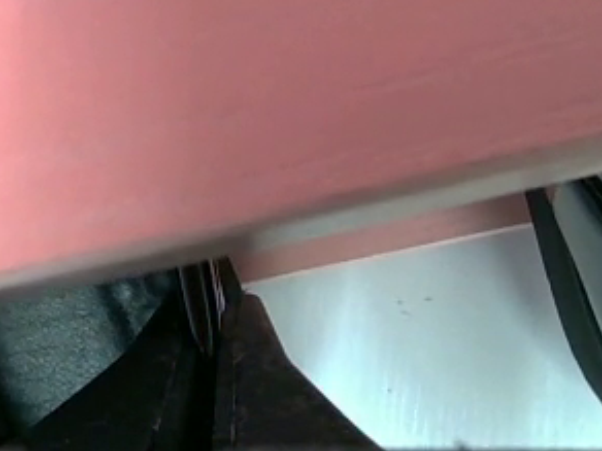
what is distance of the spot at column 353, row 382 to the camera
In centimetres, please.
23.0 centimetres.
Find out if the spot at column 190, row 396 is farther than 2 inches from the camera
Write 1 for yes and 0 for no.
1
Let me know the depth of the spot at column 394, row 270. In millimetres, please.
230 millimetres.
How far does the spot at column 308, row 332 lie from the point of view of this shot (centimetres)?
23.2 centimetres.
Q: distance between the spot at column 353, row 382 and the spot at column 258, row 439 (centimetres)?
15.4 centimetres.
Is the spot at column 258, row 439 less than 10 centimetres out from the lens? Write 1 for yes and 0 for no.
1
